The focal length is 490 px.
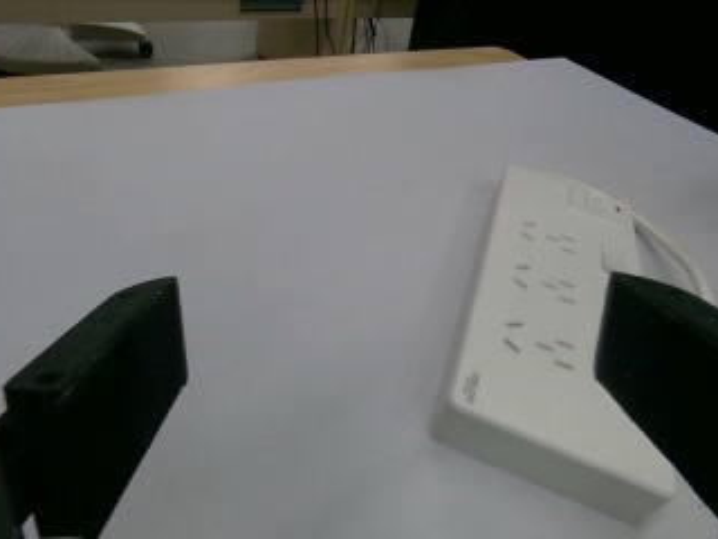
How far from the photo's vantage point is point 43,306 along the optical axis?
0.685 feet

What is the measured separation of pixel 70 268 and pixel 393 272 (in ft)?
0.536

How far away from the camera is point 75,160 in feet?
0.956

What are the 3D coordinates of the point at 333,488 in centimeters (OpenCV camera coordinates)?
(-1.0, 7.9, 17.6)

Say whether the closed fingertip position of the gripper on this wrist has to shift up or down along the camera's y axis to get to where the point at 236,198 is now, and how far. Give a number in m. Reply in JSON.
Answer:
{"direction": "up", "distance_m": 0.050}

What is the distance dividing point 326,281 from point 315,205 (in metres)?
0.067

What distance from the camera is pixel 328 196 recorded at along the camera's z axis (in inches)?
12.31

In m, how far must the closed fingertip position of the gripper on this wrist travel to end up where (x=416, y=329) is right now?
0.133

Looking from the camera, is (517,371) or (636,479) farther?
(517,371)

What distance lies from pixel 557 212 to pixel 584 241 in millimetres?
27

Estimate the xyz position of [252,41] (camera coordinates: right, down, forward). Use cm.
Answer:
(-47.8, -101.7, 215.0)

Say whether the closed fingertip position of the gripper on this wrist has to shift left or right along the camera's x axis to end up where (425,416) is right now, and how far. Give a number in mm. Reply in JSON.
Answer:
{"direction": "right", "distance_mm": 23}

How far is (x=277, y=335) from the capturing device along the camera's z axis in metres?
0.222

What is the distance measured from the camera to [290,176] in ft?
1.056

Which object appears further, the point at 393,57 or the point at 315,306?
the point at 393,57

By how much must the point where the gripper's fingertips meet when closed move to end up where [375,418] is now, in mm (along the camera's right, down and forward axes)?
(2, 54, 87)

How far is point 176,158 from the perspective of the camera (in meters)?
0.313

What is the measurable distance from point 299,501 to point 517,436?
83mm

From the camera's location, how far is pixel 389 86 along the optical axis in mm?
468

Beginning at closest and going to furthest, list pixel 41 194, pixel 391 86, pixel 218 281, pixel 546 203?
1. pixel 218 281
2. pixel 41 194
3. pixel 546 203
4. pixel 391 86

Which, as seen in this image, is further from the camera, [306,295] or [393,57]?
[393,57]

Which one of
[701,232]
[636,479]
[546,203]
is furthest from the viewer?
[701,232]

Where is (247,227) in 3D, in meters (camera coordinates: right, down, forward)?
(-0.063, -0.024, 0.275)

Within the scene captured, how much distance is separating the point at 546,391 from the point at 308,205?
173 mm

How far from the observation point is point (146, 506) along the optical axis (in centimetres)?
15.9

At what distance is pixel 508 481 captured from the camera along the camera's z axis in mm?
192

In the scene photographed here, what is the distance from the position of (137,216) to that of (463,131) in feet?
0.920
